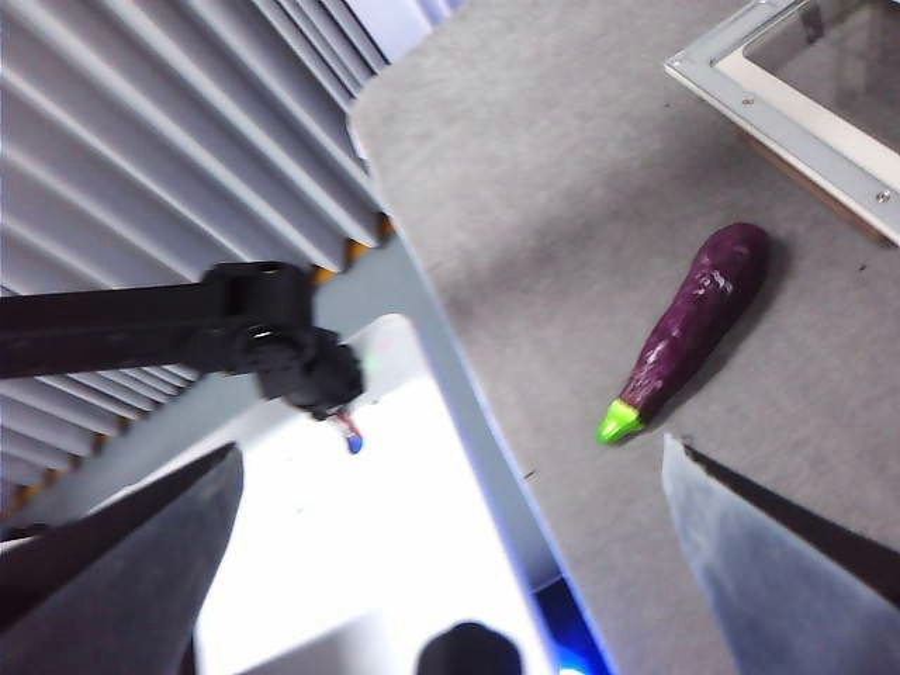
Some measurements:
- Compute the real length of the eggplant.
A: 153 mm
B: 77 mm
C: 303 mm
- A
- Would the eggplant make it through a 20 mm-wide passage?
A: Yes
B: No
- B
- What's the camera's distance to the eggplant?
A: 686 mm
B: 1189 mm
C: 396 mm
- C
